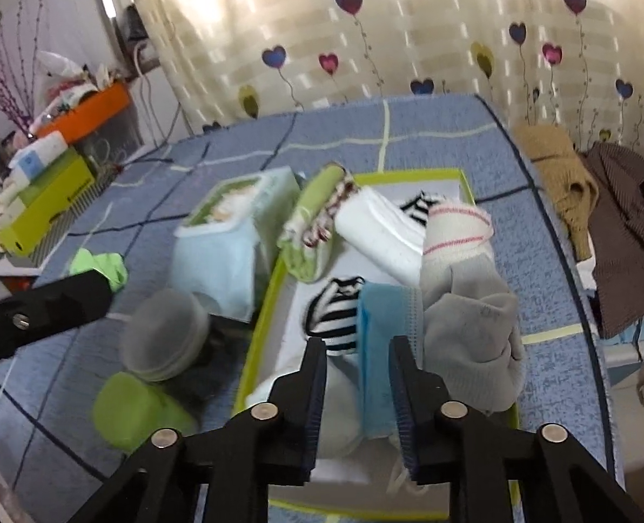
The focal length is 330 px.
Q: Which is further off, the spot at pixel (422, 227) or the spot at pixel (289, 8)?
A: Measured from the camera, the farther of the spot at pixel (422, 227) and the spot at pixel (289, 8) is the spot at pixel (289, 8).
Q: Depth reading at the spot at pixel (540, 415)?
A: The distance between the lens and the spot at pixel (540, 415) is 5.9 inches.
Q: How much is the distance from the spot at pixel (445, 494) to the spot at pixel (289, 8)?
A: The straight-line distance between the spot at pixel (445, 494) and the spot at pixel (289, 8) is 28.2 inches.
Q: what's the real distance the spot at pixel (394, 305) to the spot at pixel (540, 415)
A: A straight line from the spot at pixel (394, 305) to the spot at pixel (540, 415) would be 4.5 inches long.
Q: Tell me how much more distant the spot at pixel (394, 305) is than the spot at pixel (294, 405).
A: Along the optical axis, the spot at pixel (394, 305) is offset behind the spot at pixel (294, 405) by 3.4 inches.
